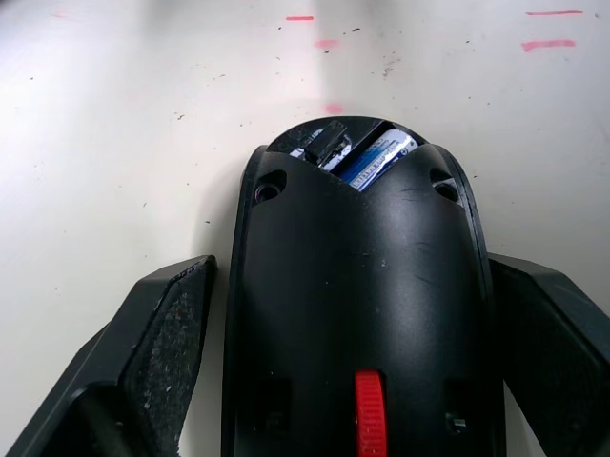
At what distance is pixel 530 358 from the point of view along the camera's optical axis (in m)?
0.074

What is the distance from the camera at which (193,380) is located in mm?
87

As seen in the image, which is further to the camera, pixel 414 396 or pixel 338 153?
pixel 338 153

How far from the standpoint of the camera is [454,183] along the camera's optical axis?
0.095 meters

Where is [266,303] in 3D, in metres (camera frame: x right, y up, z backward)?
(-0.008, -0.016, -0.080)

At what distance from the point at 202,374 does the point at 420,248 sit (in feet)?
0.196

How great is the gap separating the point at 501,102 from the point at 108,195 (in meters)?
0.145

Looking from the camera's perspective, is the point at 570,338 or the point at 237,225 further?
the point at 237,225

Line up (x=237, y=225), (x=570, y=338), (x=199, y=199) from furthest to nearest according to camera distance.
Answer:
(x=199, y=199) → (x=237, y=225) → (x=570, y=338)

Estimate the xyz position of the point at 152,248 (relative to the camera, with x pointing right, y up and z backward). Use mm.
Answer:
(-46, -6, -114)

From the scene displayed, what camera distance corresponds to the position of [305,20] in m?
0.166

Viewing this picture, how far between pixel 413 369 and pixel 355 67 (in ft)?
0.398

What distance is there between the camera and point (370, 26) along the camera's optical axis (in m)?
0.163

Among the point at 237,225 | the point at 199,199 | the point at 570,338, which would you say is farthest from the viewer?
the point at 199,199

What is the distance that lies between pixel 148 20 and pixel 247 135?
90mm

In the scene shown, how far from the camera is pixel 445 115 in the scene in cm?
13.7

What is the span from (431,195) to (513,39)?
0.369 ft

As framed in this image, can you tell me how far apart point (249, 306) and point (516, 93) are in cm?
13.0

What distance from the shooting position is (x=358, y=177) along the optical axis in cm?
9.5

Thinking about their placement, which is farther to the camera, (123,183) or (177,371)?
(123,183)

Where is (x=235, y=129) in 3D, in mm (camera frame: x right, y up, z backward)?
(-25, 37, -137)

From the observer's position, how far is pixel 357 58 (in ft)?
0.503

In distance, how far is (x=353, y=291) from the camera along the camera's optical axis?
0.081 meters
